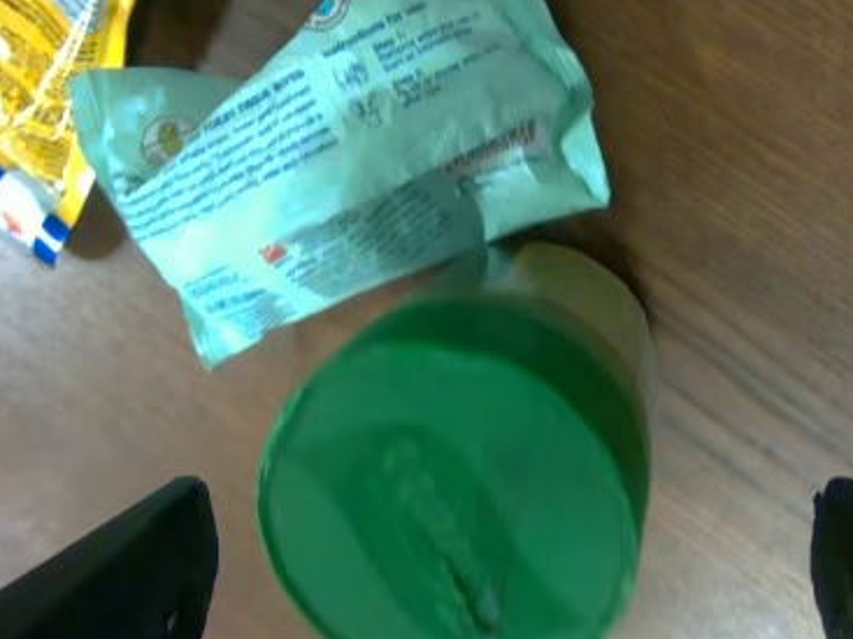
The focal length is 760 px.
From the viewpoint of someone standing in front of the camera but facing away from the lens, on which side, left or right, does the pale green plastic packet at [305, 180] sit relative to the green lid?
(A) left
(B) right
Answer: A
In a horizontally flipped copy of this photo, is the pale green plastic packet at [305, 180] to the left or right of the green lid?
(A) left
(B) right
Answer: B
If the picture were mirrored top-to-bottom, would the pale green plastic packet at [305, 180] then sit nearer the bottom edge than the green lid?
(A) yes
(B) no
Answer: A
